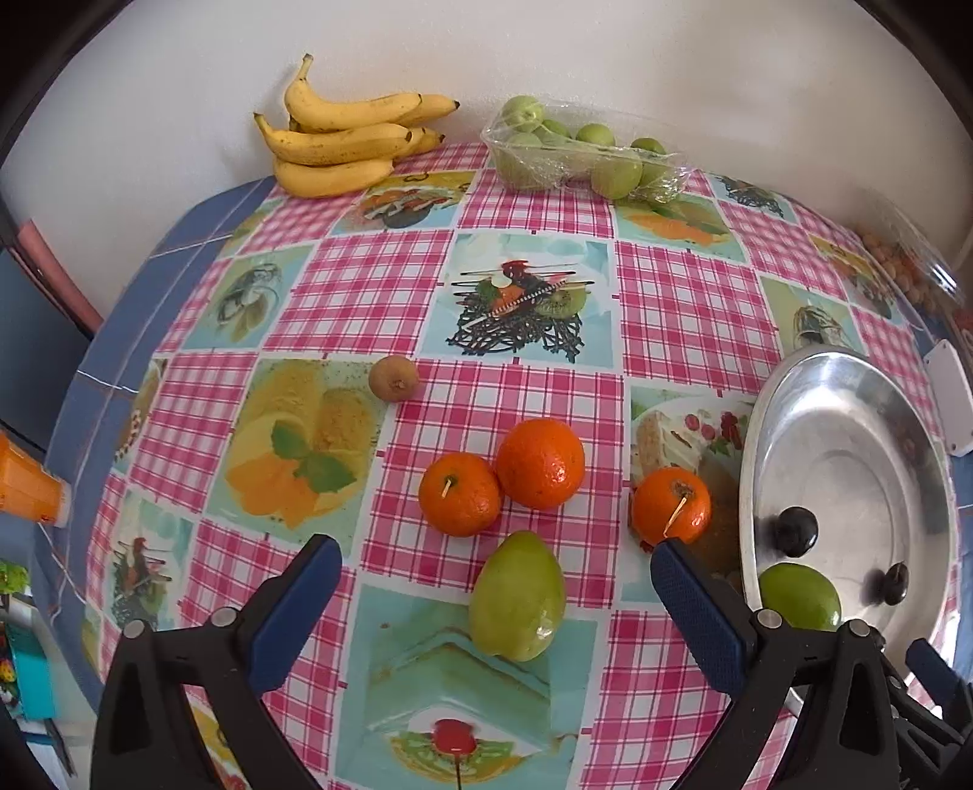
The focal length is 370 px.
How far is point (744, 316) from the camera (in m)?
0.21
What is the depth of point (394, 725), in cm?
13.0
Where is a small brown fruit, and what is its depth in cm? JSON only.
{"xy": [393, 380], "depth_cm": 18.5}
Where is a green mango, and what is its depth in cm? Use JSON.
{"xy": [518, 599], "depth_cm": 12.6}
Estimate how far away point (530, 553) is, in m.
0.14
